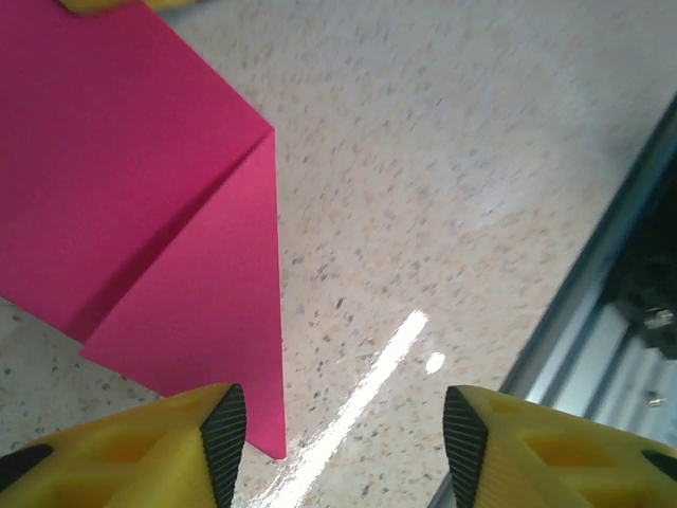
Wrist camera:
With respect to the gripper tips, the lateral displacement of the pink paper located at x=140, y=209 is 6.5 centimetres left.
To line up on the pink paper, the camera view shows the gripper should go up.
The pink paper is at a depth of 13.0 centimetres.
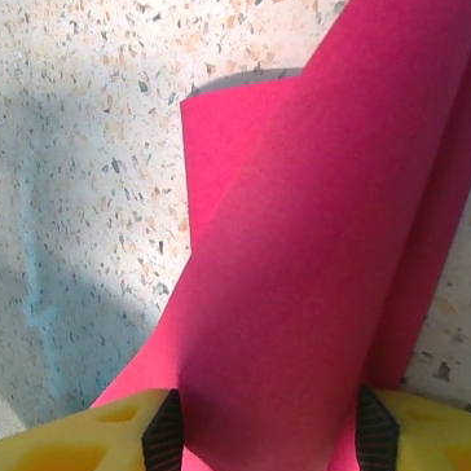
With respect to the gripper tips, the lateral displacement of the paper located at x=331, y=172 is 0.8 centimetres right.
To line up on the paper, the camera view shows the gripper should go up.
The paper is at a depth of 7.2 centimetres.
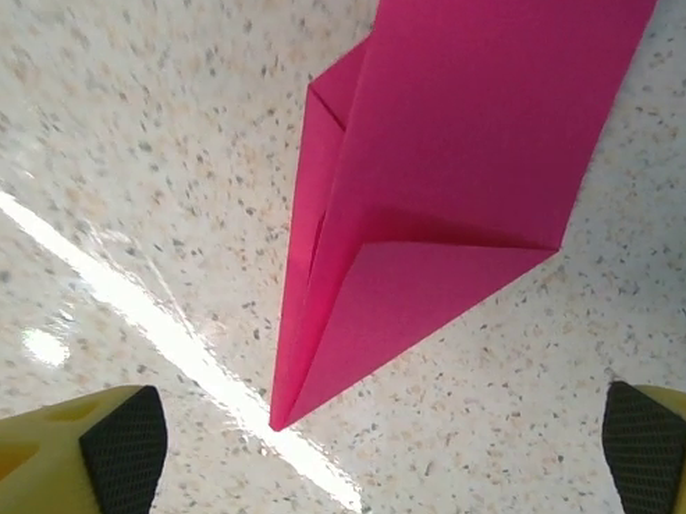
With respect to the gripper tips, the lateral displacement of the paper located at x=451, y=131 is 2.4 centimetres right.
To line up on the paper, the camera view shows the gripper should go up.
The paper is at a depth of 19.3 centimetres.
